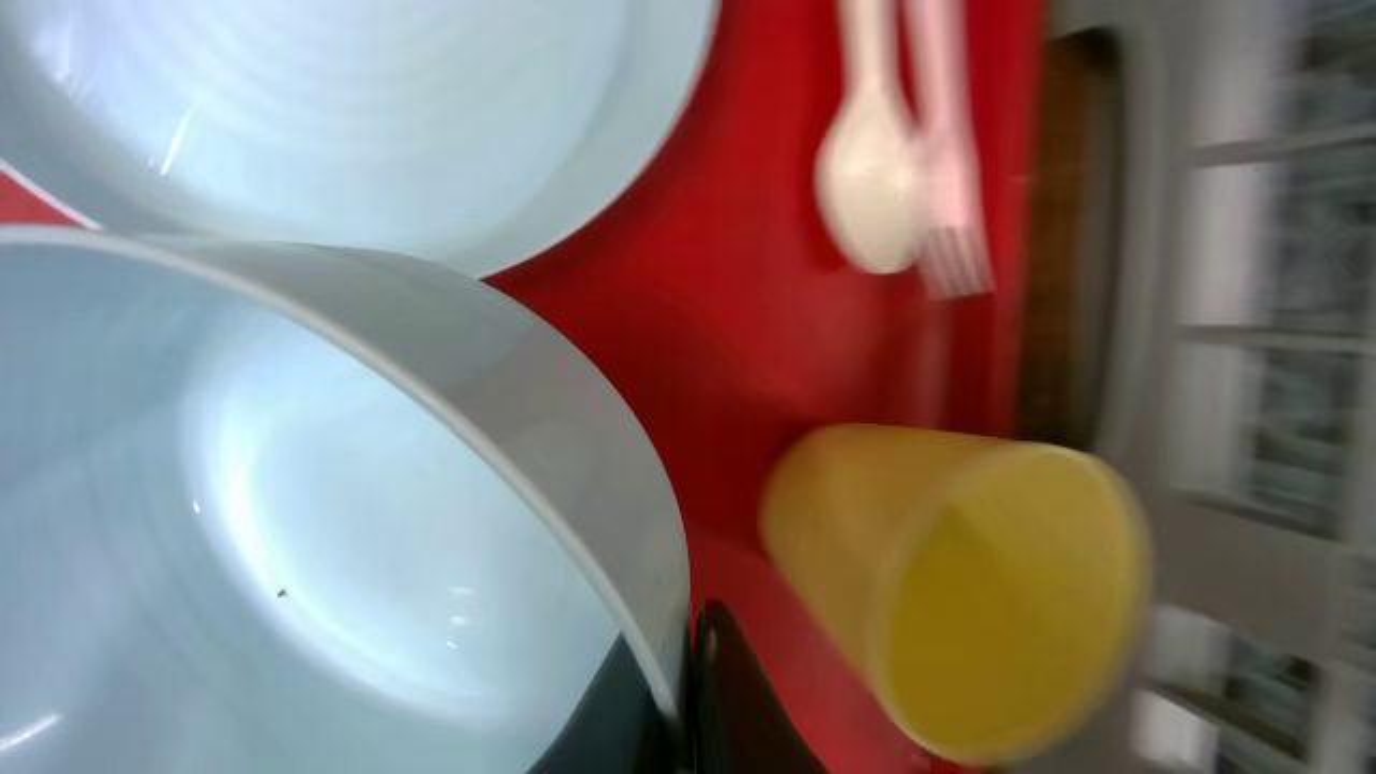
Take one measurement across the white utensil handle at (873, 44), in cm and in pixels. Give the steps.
Actual size ~ 1.6 cm
Edge pixels: (842, 46), (894, 44)
Apparent size = sqrt((894 - 842)**2 + (46 - 44)**2) = 52 px
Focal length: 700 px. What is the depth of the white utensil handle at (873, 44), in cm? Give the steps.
Depth = focal length * actual size / apparent size = 700 * 1.6 / 52 = 21.5 cm
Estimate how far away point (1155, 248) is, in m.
0.215
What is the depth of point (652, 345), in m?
0.212
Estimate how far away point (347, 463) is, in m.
0.126
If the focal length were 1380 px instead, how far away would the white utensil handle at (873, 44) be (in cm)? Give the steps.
Depth = focal length * actual size / apparent size = 1380 * 1.6 / 52 = 42.5 cm
